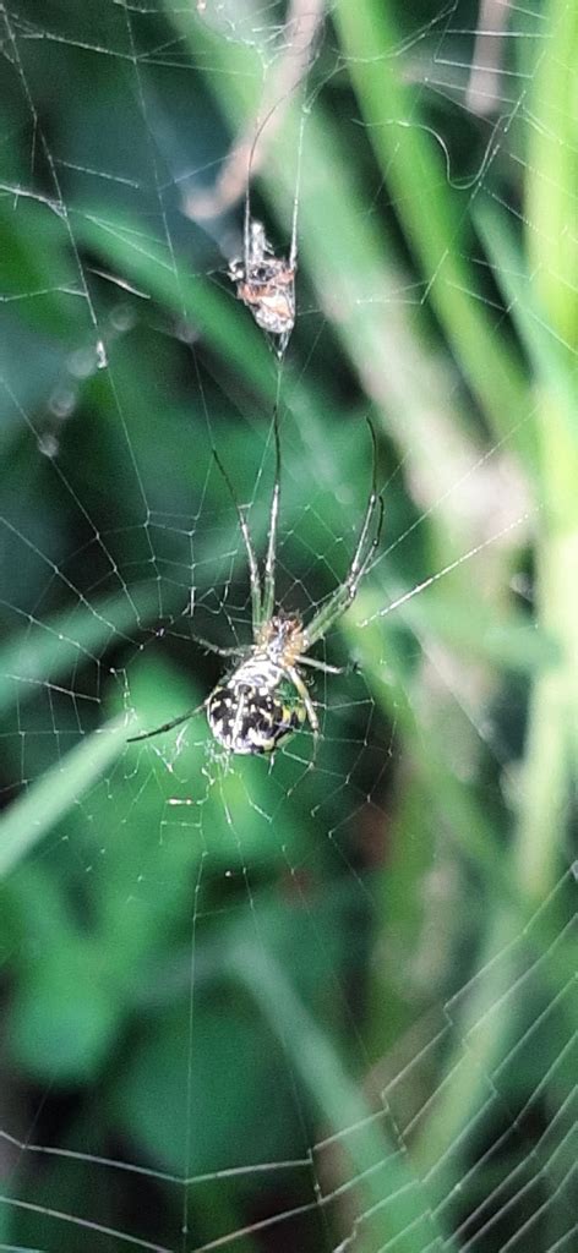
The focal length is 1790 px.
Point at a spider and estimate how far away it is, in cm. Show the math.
Position in the image: (277, 640)
Opposite edges: (234, 750), (367, 420)
Apparent size = √((367 - 234)² + (750 - 420)²) = 356 px
Actual size ≈ 2.0 cm
Distance = focal length · actual size / apparent size = 1790 · 2.0 / 356 = 10.1 cm
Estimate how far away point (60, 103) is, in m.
0.10
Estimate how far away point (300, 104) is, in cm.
9.0
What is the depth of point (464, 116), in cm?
9.6
